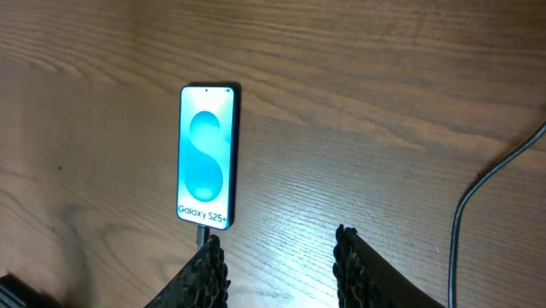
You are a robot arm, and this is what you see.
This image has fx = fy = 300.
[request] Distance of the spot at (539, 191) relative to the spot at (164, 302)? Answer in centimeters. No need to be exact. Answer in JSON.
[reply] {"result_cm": 27}
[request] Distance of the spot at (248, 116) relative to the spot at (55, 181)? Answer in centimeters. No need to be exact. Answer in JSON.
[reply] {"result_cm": 36}
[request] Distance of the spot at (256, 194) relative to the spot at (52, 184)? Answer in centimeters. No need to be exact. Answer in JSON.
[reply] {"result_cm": 37}
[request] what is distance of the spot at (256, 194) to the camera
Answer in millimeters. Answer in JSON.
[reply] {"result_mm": 316}
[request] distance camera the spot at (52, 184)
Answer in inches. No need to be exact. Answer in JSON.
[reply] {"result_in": 18}
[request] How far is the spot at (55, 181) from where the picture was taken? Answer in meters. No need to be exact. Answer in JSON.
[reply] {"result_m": 0.46}
